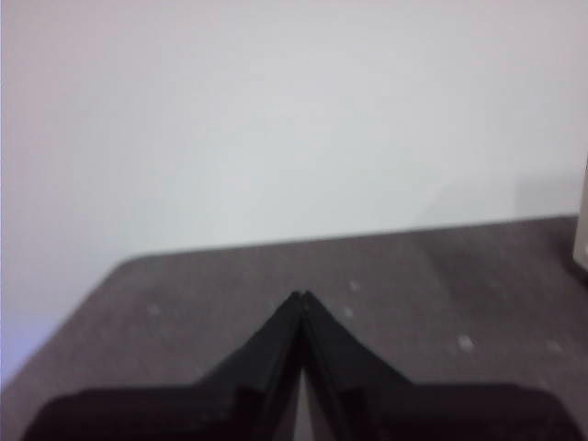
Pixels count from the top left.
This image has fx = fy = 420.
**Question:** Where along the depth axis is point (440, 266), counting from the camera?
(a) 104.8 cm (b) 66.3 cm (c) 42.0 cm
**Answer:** b

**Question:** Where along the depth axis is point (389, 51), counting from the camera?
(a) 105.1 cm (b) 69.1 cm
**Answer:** b

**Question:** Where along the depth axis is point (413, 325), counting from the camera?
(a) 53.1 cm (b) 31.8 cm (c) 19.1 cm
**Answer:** a

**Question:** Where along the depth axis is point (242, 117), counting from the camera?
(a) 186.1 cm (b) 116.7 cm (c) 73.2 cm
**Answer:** c

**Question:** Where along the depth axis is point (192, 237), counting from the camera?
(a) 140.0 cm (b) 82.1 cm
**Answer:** b

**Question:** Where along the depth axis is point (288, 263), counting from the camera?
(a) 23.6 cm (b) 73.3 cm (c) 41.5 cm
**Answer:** b

